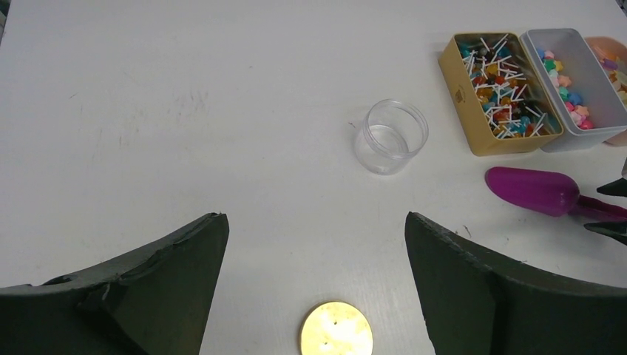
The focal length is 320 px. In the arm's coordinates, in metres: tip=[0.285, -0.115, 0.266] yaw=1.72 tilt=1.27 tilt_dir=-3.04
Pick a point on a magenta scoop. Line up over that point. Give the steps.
Magenta scoop: pixel (543, 191)
Going straight down, the gripper lands at: (289, 277)
Offset right in the picture ≈ 0.324 m
Offset up in the picture ≈ 0.105 m
Picture right, in the arm's axes = (cos(yaw), sin(yaw)) = (cos(1.72), sin(1.72)) = (-0.149, 0.989)
Picture up, in the arm's axes = (-sin(yaw), cos(yaw)) = (-0.989, -0.149)
Move = offset right × picture right + offset up × picture up = 0.324 × (-0.149, 0.989) + 0.105 × (-0.989, -0.149) = (-0.152, 0.305) m
Goal = tip + move = (0.285, -0.115) + (-0.152, 0.305) = (0.133, 0.190) m
Length of the move = √((-0.152)² + 0.305²) = 0.341 m
Already lined up (within 0.02 m)? 0.341 ≥ 0.02, so no
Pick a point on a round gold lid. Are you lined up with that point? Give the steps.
Round gold lid: pixel (336, 334)
Going straight down, the gripper lands at: (289, 277)
Offset right in the picture ≈ 0.053 m
Offset up in the picture ≈ -0.063 m
Picture right, in the arm's axes = (cos(yaw), sin(yaw)) = (cos(1.72), sin(1.72)) = (-0.149, 0.989)
Picture up, in the arm's axes = (-sin(yaw), cos(yaw)) = (-0.989, -0.149)
Move = offset right × picture right + offset up × picture up = 0.053 × (-0.149, 0.989) + (-0.063) × (-0.989, -0.149) = (0.054, 0.062) m
Goal = tip + move = (0.285, -0.115) + (0.054, 0.062) = (0.339, -0.053) m
Length of the move = √(0.054² + 0.062²) = 0.082 m
Lined up (within 0.02 m)? 0.082 ≥ 0.02, so no
